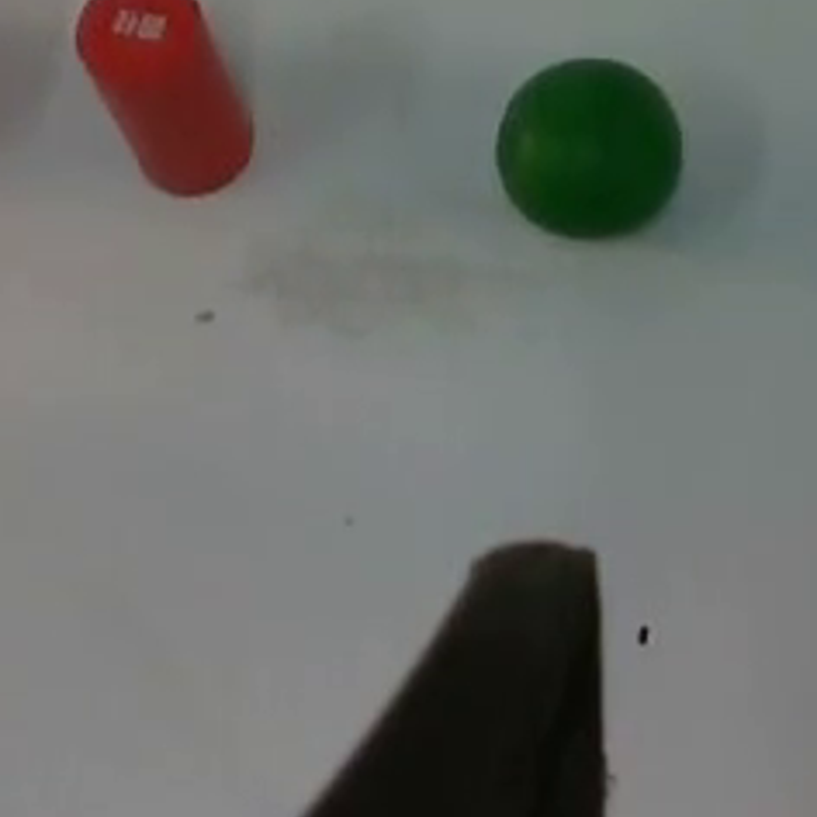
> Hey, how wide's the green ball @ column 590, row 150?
My estimate is 44 mm.
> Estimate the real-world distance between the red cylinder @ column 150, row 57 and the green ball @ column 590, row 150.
approx 102 mm
